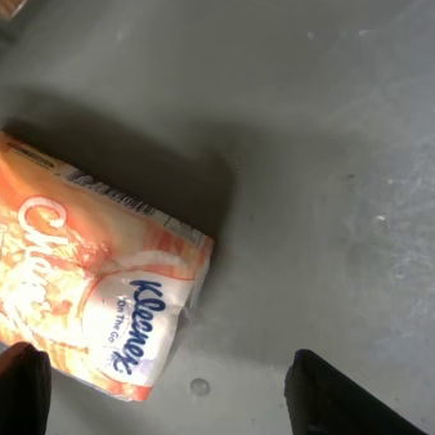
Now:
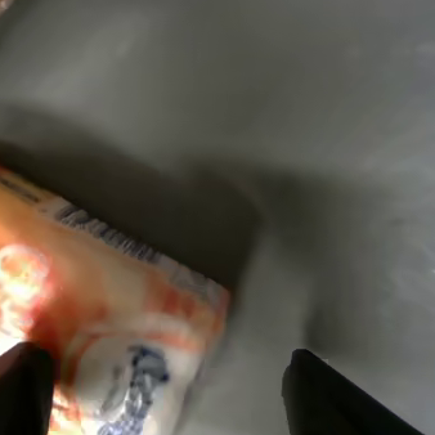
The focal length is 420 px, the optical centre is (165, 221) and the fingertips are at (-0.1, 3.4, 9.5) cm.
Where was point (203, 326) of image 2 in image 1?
[192, 260]
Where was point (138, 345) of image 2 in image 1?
[139, 278]
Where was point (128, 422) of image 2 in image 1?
[131, 348]
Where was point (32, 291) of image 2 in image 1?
[51, 238]
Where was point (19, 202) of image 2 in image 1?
[39, 166]
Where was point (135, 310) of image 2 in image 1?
[135, 249]
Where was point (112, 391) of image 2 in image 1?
[118, 321]
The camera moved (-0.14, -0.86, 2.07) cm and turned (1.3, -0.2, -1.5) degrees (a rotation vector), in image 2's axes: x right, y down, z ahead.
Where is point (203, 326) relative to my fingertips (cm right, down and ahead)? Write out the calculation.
Match in image 1: (192, 260)
Lens distortion: small
Corrected for the turn = (192, 260) rotated by (-1.3, 0.2, 1.5) degrees = (192, 270)
Shift in y = 270 - 326 = -56 px
Pixels from centre = 270 - 221 = 49 px
Depth = (focal length * move down - pixels from centre * move ahead) / shift = (420 * (-0.86) - 49 * 2.07) / (-56) = (-361.2 - 101.43) / (-56) = -462.63 / (-56) = 8.3 cm
Right of the camera = (x - centre x) * depth / focal length = (203 - 165) * 8.3 / 420 = 0.8 cm
Down from the camera = (y - centre y) * depth / focal length = (326 - 221) * 8.3 / 420 = 2.1 cm
Offset = (right, down, depth) - fingertips = (0.8, 2.1, 8.3) - (-0.1, 3.4, 9.5) = (0.9, -1.3, -1.2) cm
Is that point where the fingertips would close? maybe
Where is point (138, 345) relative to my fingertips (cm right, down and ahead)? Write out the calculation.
Match in image 1: (139, 278)
Lens distortion: small
Corrected for the turn = (139, 278) rotated by (-1.3, 0.2, 1.5) degrees = (139, 287)
Shift in y = 287 - 345 = -58 px
Pixels from centre = 287 - 221 = 66 px
Depth = (focal length * move down - pixels from centre * move ahead) / shift = (420 * (-0.86) - 66 * 2.07) / (-58) = (-361.2 - 136.62) / (-58) = -497.82 / (-58) = 8.6 cm
Right of the camera = (x - centre x) * depth / focal length = (138 - 165) * 8.6 / 420 = -0.6 cm
Down from the camera = (y - centre y) * depth / focal length = (345 - 221) * 8.6 / 420 = 2.5 cm
Offset = (right, down, depth) - fingertips = (-0.6, 2.5, 8.6) - (-0.1, 3.4, 9.5) = (-0.5, -0.9, -0.9) cm
Is that point where the fingertips would close? maybe
